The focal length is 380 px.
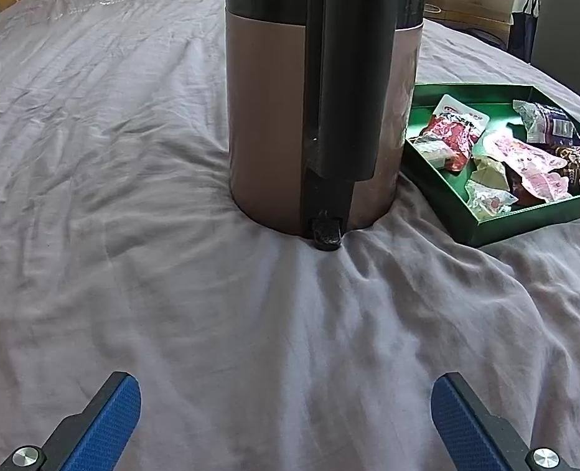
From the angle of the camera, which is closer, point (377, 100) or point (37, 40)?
point (377, 100)

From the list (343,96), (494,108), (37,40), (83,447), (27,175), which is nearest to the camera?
(83,447)

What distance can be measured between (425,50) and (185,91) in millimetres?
421

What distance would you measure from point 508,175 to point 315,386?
0.921 ft

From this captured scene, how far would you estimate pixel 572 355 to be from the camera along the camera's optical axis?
0.19 m

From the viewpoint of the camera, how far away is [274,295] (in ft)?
0.76

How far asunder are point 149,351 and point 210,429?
0.203 ft

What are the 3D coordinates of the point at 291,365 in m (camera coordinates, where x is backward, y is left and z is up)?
(-0.196, -0.001, -0.069)

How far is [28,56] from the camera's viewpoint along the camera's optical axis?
2.121 feet

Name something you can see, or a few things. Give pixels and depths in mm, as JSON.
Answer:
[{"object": "green tray", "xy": [548, 217], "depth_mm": 279}]

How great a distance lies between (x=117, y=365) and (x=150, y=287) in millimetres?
58

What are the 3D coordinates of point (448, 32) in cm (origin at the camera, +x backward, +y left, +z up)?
(-72.9, -35.7, 46.8)

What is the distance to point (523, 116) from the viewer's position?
40.3 cm

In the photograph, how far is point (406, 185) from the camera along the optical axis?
0.32m

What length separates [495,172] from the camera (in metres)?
0.31

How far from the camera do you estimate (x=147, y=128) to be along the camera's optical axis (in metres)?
0.36

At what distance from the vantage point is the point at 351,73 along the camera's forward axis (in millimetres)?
149

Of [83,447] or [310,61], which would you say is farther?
[310,61]
